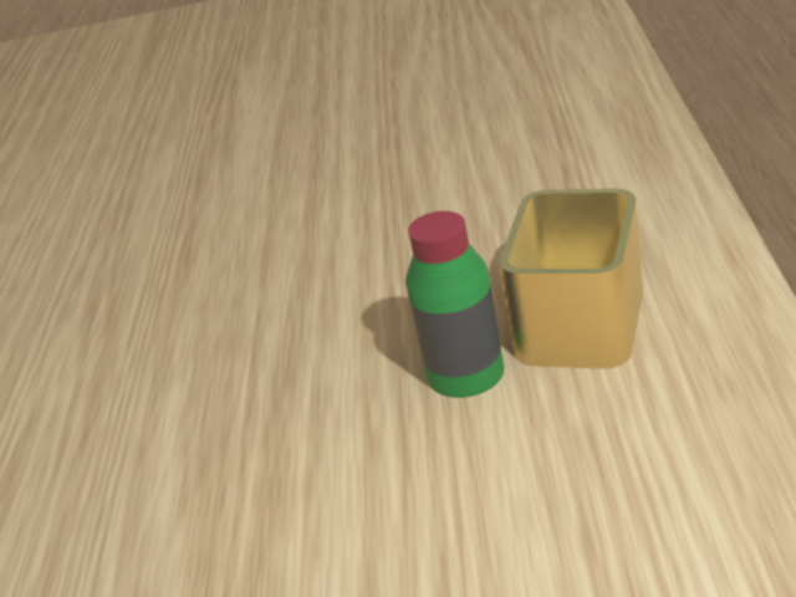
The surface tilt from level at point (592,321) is 90 degrees.
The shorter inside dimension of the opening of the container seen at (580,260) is 5.7 centimeters.
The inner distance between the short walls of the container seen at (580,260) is 7.6 centimeters.
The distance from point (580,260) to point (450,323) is 12.4 centimeters.
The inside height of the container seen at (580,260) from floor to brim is 5.9 centimeters.
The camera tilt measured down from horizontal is 34 degrees.
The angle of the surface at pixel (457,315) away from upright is 1 degree.
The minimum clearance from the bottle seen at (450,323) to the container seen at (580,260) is 0.8 centimeters.
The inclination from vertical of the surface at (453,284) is 25 degrees.
